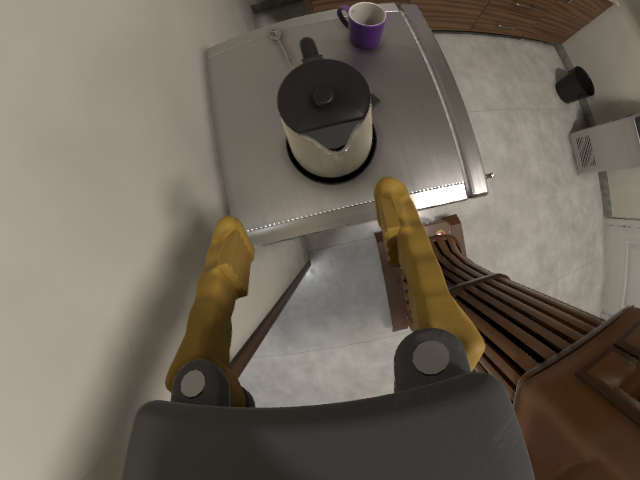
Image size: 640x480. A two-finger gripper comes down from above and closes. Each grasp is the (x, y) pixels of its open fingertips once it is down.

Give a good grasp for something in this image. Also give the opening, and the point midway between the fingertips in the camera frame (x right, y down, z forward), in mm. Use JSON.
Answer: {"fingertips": [[264, 44], [288, 28]], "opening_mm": 72, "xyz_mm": [-104, -493, 476]}

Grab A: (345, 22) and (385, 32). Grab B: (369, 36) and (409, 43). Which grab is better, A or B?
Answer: A

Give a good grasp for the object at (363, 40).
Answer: [[345, 29], [385, 34]]

